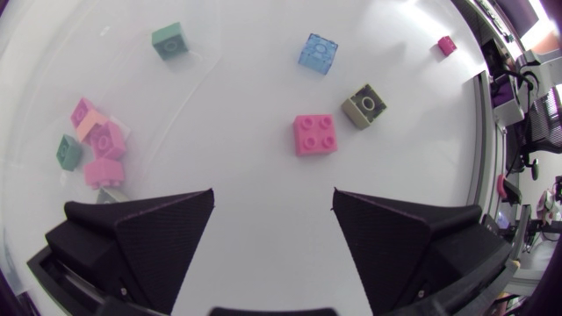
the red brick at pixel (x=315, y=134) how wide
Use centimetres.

3.4 cm

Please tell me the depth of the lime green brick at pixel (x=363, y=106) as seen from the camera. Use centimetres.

16.4 cm

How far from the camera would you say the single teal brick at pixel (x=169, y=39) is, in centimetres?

16.4 cm

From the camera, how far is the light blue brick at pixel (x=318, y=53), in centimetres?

17.7 cm

